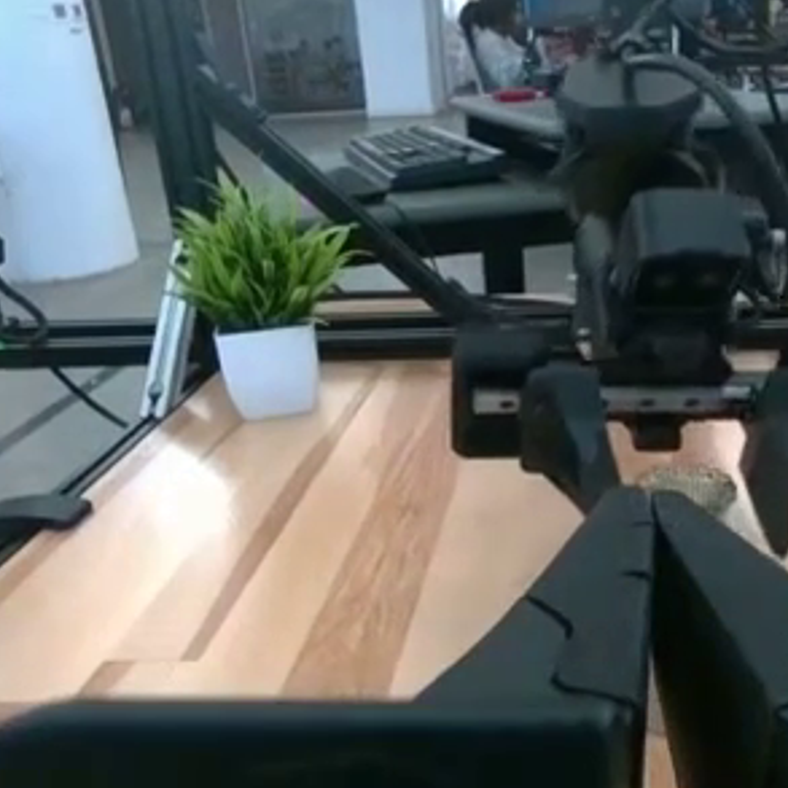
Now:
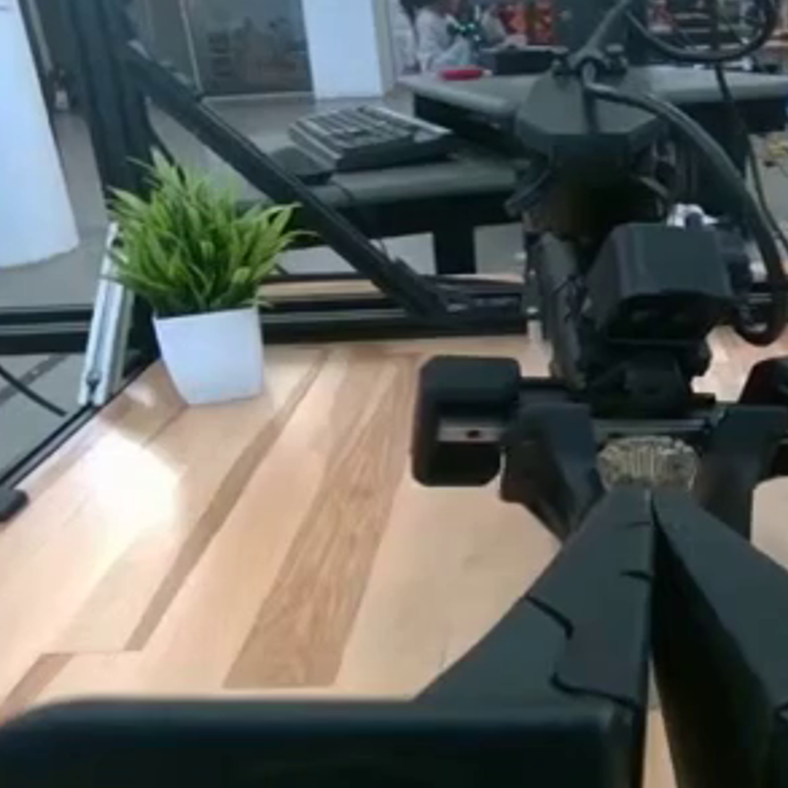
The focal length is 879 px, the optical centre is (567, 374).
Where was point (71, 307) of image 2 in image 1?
[135, 322]
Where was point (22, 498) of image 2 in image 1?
[87, 507]
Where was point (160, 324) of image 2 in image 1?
[220, 339]
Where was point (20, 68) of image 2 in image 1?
[88, 87]
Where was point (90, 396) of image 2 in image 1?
[151, 409]
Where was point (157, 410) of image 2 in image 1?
[214, 424]
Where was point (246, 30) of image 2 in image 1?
[301, 50]
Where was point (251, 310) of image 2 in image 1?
[308, 327]
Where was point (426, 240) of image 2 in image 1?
[476, 260]
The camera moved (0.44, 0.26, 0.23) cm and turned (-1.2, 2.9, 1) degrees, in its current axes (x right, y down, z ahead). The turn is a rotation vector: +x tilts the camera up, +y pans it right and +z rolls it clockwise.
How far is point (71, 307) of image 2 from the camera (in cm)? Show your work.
Same point in image 1: (135, 322)
Lens distortion: small
Without the rotation = (135, 322) rotated by (1.2, -2.9, -1) degrees = (77, 310)
Disparity in x = 77 - 71 = 6 px, too small to triangulate
Depth ≈ 73.9 cm
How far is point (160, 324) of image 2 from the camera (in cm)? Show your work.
Same point in image 1: (220, 339)
Lens distortion: small
Without the rotation = (220, 339) rotated by (1.2, -2.9, -1) degrees = (166, 326)
Disparity in x = 166 - 160 = 6 px, too small to triangulate
Depth ≈ 57.2 cm
